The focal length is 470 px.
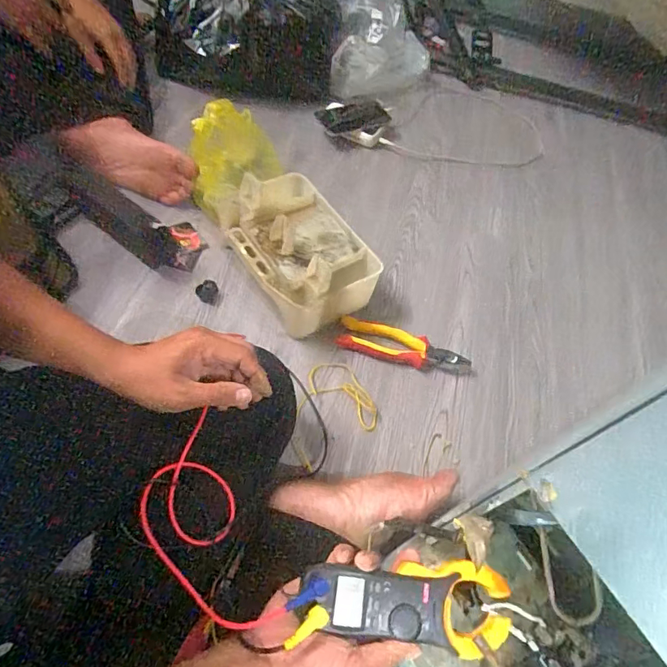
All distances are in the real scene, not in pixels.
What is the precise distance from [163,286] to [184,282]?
3.4 cm

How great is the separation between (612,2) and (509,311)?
40.26 inches

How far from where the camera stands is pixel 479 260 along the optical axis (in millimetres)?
856

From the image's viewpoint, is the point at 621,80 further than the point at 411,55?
Yes

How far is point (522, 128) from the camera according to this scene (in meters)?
1.134

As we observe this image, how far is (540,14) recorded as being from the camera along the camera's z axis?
4.246 ft

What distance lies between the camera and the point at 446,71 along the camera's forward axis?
47.57 inches

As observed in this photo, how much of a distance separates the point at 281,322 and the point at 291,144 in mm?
477

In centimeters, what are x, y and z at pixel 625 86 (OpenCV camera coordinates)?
(79.5, -67.3, 128.3)

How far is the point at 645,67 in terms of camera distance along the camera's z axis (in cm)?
128.1

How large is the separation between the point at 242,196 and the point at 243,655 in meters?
0.602

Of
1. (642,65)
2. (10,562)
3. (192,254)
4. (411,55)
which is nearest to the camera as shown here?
(10,562)

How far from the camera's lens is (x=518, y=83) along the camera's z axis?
4.000 feet

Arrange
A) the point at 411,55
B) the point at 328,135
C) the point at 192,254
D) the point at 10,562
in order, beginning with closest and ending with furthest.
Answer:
the point at 10,562 < the point at 192,254 < the point at 328,135 < the point at 411,55

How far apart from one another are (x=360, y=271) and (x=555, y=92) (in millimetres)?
920

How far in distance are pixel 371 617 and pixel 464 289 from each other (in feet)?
1.900

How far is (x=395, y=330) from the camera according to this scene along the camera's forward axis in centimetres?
71.7

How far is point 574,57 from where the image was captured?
4.363 ft

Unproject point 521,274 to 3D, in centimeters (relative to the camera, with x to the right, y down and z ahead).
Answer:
(33.7, -10.5, 84.4)

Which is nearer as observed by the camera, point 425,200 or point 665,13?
point 425,200

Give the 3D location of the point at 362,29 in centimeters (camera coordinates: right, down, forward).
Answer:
(6.8, -71.7, 111.1)

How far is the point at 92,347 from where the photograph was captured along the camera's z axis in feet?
1.356
